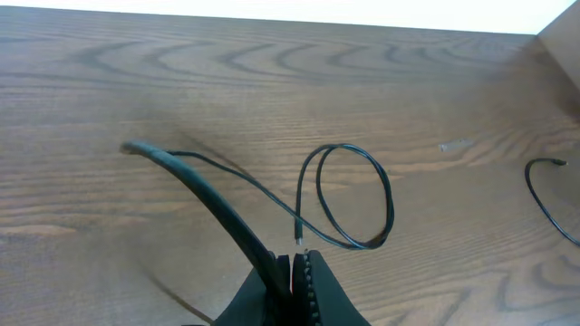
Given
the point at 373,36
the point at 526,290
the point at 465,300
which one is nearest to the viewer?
the point at 465,300

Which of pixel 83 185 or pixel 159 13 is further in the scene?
pixel 159 13

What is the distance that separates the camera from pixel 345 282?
37.4cm

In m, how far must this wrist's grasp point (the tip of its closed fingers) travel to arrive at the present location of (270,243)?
0.286

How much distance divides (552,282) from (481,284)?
13.8cm

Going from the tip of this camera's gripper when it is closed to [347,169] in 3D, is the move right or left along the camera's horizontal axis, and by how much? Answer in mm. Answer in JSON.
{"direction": "right", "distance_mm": 85}

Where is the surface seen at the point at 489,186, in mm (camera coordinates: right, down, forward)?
(350, 40, 518)

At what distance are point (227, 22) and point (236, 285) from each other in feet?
1.440

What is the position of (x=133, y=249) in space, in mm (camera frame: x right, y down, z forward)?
(-178, 96, 327)

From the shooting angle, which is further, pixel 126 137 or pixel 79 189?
pixel 126 137

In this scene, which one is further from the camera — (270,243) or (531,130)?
(531,130)

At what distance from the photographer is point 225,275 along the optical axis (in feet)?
1.117

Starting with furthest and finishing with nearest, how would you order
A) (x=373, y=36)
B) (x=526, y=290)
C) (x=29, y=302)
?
(x=373, y=36) > (x=526, y=290) > (x=29, y=302)

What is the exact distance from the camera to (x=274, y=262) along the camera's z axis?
81 mm

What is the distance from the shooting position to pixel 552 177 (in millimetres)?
573

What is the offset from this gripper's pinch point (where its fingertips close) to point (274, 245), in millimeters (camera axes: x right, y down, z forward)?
(-22, 70, 276)

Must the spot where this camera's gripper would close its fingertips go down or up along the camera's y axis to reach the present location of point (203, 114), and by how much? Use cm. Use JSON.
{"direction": "up", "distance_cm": 10.5}

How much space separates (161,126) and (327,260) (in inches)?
11.28

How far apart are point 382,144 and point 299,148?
0.150 metres

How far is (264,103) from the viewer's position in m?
0.466

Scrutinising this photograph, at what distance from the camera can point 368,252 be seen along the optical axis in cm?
40.2

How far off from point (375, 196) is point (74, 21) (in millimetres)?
526

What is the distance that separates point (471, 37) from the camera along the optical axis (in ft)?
2.393

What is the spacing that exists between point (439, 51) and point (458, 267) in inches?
18.89

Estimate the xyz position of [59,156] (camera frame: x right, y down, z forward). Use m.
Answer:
(-0.279, -0.009, 0.349)

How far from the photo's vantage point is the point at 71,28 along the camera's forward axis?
1.417ft

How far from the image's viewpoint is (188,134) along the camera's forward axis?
16.04 inches
